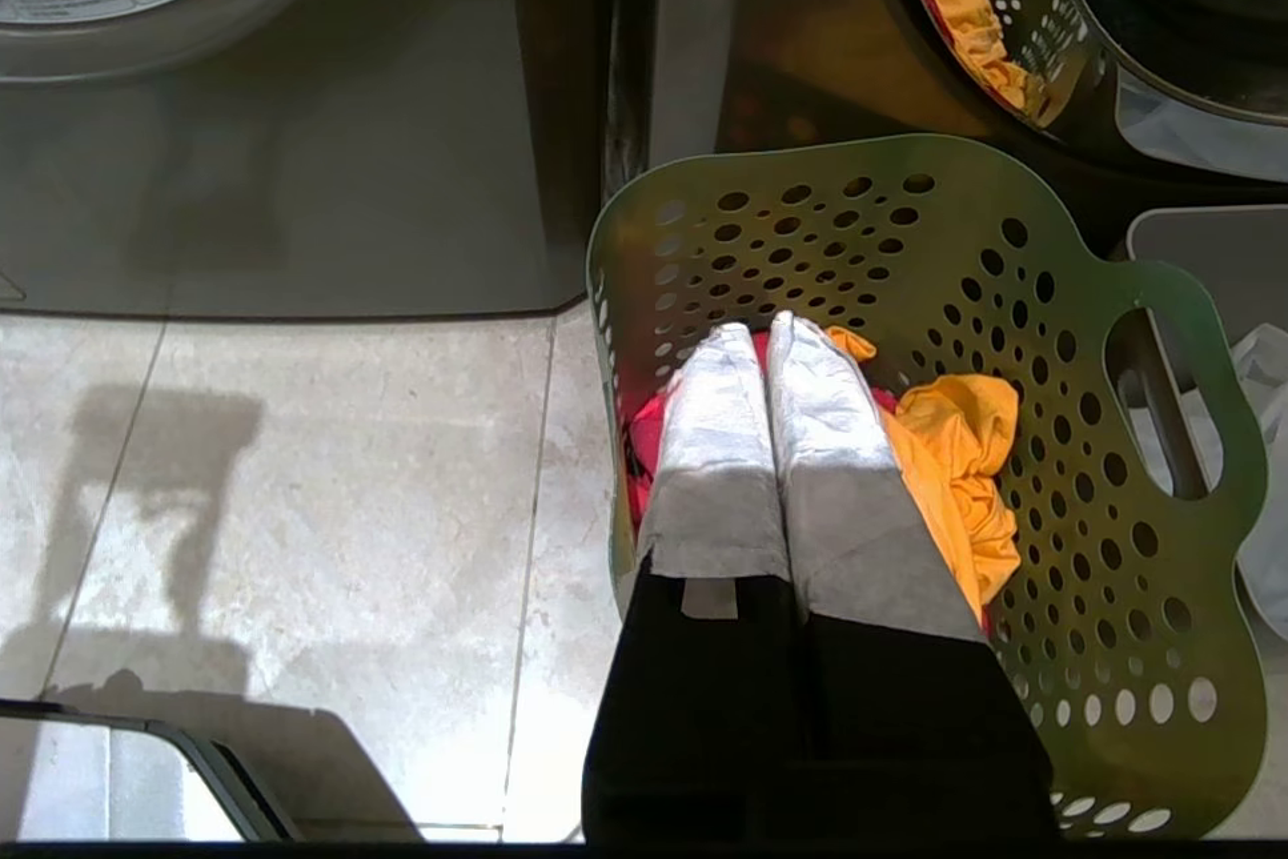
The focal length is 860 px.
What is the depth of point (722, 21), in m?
0.466
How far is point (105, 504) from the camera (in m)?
0.681
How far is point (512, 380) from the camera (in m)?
0.758
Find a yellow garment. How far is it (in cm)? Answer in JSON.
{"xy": [950, 428], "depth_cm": 55.8}
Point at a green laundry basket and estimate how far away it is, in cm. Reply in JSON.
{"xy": [903, 237], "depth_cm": 58.1}
